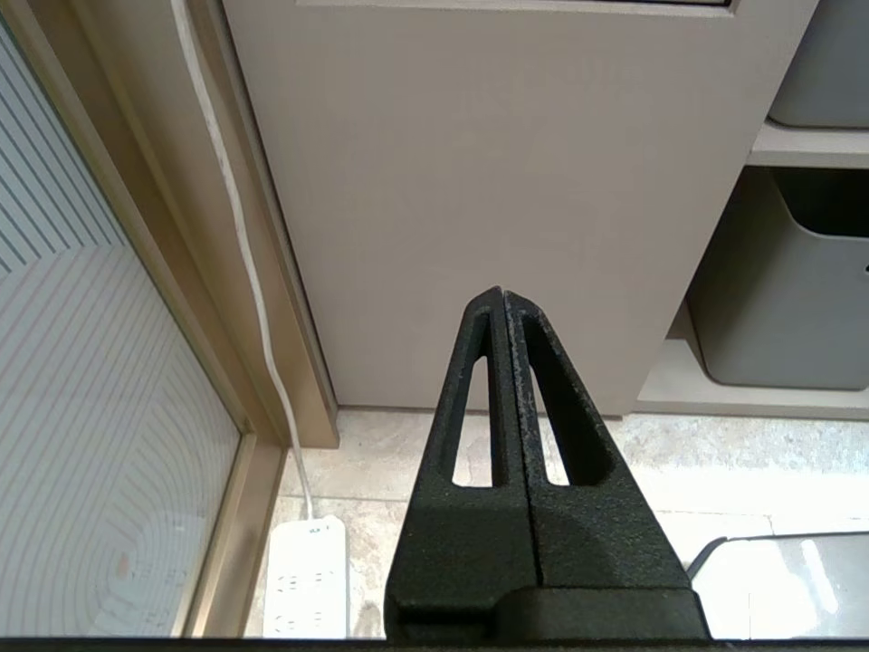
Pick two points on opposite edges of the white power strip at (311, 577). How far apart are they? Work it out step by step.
Physical span ≈ 9.6 cm
Opposite edges: (267, 577), (348, 577)
Span in the image = 348 - 267 = 81 px
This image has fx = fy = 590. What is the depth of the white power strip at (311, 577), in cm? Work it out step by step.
Depth = focal length · physical span / span in the image = 590 · 9.6 / 81 = 69.9 cm
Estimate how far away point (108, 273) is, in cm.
45.0
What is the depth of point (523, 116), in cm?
47.6
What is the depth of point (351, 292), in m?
0.673
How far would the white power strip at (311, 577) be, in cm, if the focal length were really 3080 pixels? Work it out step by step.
Depth = focal length · physical span / span in the image = 3080 · 9.6 / 81 = 365.0 cm
